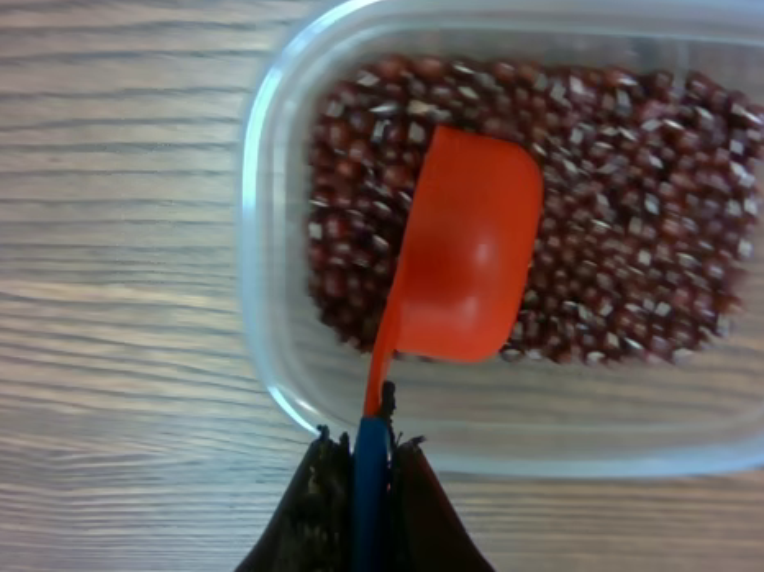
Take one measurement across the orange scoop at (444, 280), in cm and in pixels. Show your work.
True size ~ 3.6 cm
Opposite edges: (399, 269), (520, 300)
Size in pixels = sqrt((520 - 399)**2 + (300 - 269)**2) = 125 px
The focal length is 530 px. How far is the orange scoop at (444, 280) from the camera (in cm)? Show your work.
Depth = focal length * true size / size in pixels = 530 * 3.6 / 125 = 15.3 cm
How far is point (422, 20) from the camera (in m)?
0.173
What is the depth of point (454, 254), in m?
0.142
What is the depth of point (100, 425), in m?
0.213
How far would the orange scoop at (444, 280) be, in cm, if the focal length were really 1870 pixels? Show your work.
Depth = focal length * true size / size in pixels = 1870 * 3.6 / 125 = 53.9 cm
